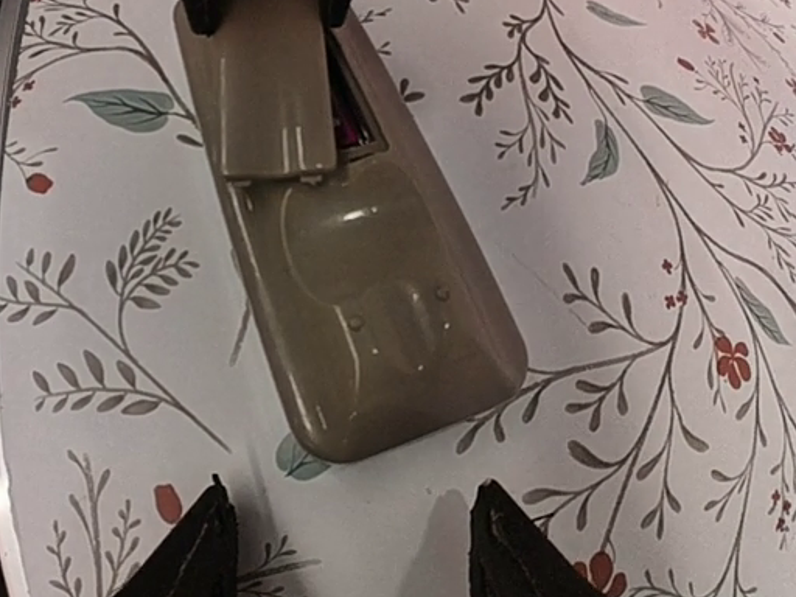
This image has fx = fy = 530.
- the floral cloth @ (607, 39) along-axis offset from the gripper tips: 11.9 cm.
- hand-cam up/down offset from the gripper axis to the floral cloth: Up: 8.1 cm.
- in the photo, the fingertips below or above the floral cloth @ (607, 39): Below.
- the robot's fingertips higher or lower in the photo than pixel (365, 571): Higher.
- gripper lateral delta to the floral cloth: Right: 9.4 cm.
